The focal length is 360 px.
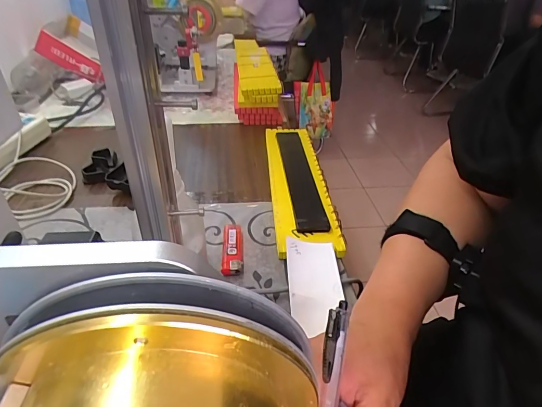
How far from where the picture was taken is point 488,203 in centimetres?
34.8

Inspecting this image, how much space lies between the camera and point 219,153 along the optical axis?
0.621 m

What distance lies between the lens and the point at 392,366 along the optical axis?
0.834 feet

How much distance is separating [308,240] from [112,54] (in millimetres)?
304

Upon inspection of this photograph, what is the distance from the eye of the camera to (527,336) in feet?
0.645

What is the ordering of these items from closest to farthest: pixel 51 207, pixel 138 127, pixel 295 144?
1. pixel 138 127
2. pixel 51 207
3. pixel 295 144

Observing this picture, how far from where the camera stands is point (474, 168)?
0.323 m

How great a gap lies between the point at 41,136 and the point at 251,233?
1.548ft

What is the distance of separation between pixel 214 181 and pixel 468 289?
1.201 feet

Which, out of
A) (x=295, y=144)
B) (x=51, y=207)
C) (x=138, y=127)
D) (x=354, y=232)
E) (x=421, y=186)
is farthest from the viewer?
(x=354, y=232)

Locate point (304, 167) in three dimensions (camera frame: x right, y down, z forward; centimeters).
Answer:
(5.2, -5.5, 55.2)

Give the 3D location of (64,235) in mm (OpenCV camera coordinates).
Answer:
(-152, 23, 263)

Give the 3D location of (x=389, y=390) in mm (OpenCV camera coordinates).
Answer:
(81, 127, 244)

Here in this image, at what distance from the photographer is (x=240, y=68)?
32.88 inches

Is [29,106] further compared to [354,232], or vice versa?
[354,232]

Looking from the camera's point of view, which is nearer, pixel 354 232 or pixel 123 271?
pixel 123 271

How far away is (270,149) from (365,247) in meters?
0.972

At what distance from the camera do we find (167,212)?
248 millimetres

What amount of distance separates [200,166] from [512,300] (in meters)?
0.478

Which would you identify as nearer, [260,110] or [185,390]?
[185,390]

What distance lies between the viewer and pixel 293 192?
20.06 inches

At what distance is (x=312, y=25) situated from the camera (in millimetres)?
1914

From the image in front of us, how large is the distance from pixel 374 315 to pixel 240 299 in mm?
200
